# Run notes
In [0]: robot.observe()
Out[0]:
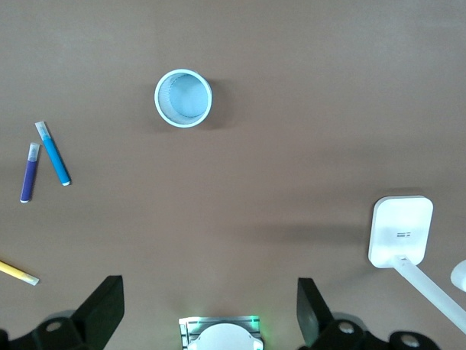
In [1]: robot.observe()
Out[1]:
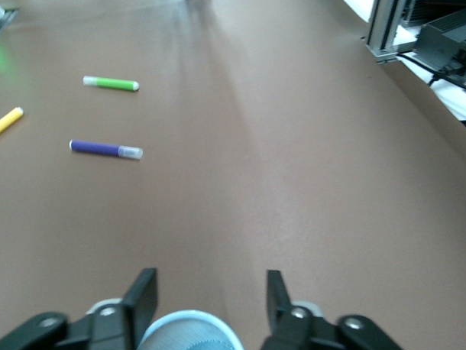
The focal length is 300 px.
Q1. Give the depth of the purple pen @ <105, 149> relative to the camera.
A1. 0.468 m.

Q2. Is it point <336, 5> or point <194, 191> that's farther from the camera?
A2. Point <336, 5>.

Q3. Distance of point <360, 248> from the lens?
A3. 0.325 m.

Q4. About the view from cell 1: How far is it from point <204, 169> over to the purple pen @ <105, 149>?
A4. 0.169 m.

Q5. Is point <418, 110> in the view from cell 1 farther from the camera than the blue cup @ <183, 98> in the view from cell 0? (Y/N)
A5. N.

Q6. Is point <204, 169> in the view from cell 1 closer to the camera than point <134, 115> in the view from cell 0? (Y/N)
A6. Y.

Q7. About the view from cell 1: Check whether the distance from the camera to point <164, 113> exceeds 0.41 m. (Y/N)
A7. Y.

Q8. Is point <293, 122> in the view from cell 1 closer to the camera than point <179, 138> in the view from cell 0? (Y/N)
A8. Y.

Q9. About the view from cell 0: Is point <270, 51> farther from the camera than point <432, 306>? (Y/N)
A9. N.

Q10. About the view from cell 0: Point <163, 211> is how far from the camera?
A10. 0.627 m.

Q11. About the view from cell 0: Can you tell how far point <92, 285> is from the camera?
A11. 0.681 m.

